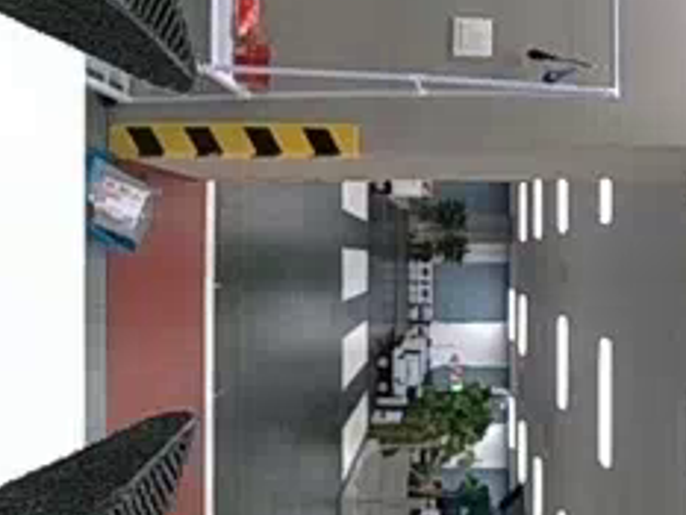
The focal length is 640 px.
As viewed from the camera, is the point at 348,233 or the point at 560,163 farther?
the point at 348,233

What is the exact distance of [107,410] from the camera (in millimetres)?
2226

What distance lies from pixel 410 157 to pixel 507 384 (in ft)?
29.960

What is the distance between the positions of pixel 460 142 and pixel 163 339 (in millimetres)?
1410

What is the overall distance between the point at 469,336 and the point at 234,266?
7845 millimetres

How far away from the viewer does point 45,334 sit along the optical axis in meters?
0.494

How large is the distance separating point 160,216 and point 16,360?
2.190m

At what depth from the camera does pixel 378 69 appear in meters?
2.020

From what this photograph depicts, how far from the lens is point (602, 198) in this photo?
6227 millimetres

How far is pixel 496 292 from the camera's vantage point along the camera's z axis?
10642 millimetres

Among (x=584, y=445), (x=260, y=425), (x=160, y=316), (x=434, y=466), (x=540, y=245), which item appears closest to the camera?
(x=160, y=316)

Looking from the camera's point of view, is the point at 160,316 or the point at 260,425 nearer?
the point at 160,316

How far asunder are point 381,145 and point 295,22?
481 millimetres

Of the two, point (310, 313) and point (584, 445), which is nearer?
point (310, 313)

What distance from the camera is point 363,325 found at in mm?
8055

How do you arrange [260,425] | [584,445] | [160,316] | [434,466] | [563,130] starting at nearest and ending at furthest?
[563,130]
[160,316]
[260,425]
[584,445]
[434,466]

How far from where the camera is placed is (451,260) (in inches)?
423.82

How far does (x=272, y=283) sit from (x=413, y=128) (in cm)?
229.7

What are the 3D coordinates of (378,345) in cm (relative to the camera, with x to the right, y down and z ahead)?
(55.9, 132.4, 964.0)

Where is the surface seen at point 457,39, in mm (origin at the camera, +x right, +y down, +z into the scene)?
(362, -686, 1965)

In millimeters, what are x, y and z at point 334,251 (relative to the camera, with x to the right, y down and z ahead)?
(-60, -57, 6182)

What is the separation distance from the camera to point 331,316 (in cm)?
607.1

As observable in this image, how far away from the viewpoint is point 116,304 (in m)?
2.270
